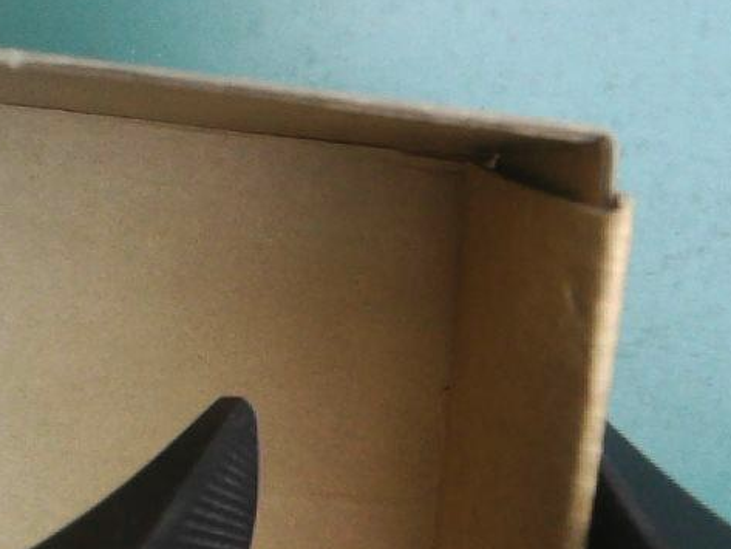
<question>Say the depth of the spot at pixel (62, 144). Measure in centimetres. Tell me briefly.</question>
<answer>Its depth is about 17.8 cm.</answer>
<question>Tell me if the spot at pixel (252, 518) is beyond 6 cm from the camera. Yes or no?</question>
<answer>yes</answer>
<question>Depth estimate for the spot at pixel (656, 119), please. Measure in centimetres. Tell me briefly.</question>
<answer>Somewhere near 18.8 cm.</answer>
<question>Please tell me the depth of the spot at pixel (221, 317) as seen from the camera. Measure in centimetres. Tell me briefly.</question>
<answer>18.5 cm.</answer>
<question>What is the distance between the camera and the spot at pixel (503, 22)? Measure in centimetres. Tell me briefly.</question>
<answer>18.5 cm or so.</answer>
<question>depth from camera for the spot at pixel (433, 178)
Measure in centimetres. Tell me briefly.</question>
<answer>Roughly 18.1 cm from the viewpoint.</answer>
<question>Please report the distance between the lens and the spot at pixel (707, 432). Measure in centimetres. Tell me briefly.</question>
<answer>Close to 19.9 cm.</answer>
